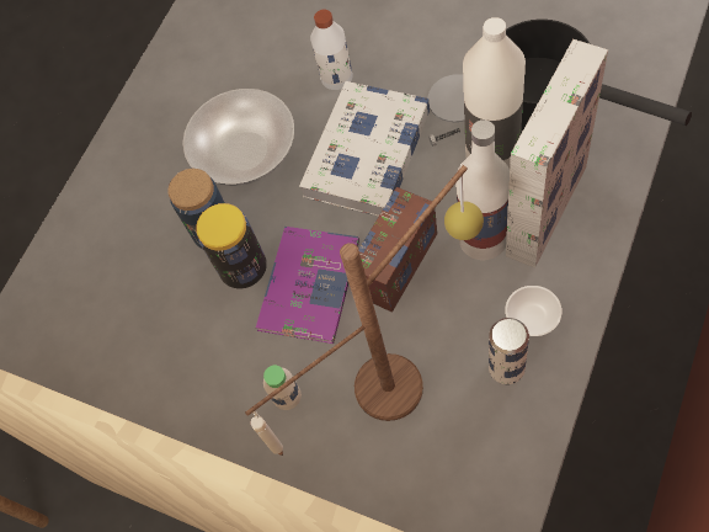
Which sits in front relative to the camera, the coaster @ (448, 99) or the can @ (507, 350)?
Answer:
can
How far off is the surface at (436, 227) from whoever took this picture? In m, please. Leave out the unit.
Answer:
1.42
What distance is there between the can @ (507, 350) and the box @ (388, 237)? In m, please. Leave out the unit.
Answer:
0.26
Checking: how far is the coaster @ (448, 99) from the surface at (433, 137)? In m, please. Leave out the unit.
Answer:
0.09
Camera-to-box @ (388, 237) range? In m, please. Leave out the unit.
Answer:
1.34
